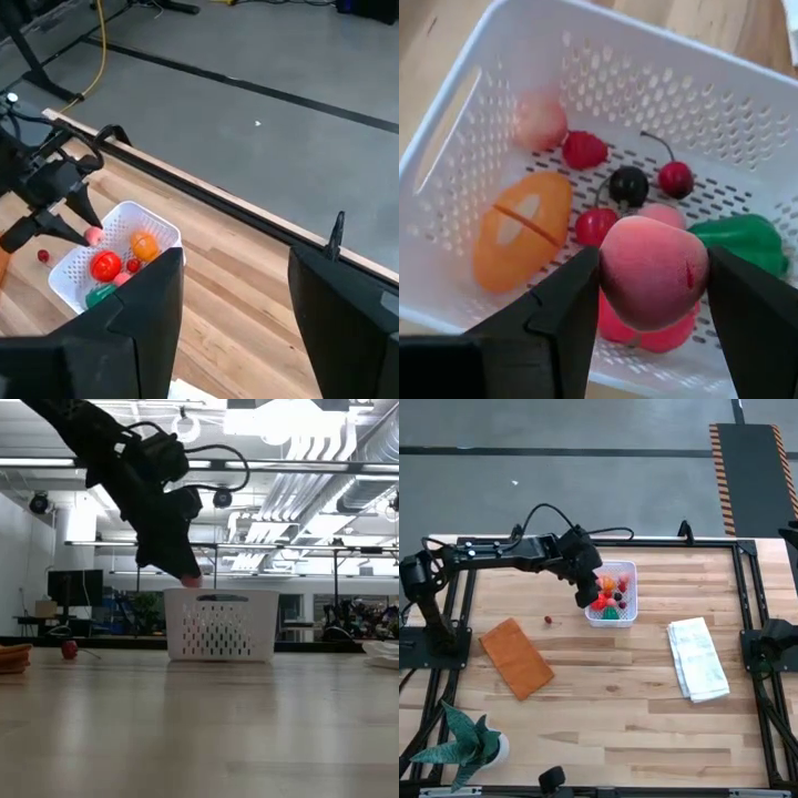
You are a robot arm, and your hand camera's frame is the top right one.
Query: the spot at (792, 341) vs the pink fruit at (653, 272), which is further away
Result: pink fruit at (653, 272)
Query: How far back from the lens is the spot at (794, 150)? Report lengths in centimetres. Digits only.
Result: 19.7
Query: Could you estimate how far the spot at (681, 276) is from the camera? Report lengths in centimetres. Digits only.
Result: 9.3
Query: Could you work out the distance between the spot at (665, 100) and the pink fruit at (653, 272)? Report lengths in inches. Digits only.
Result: 5.2
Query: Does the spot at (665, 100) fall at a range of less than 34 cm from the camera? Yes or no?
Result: yes
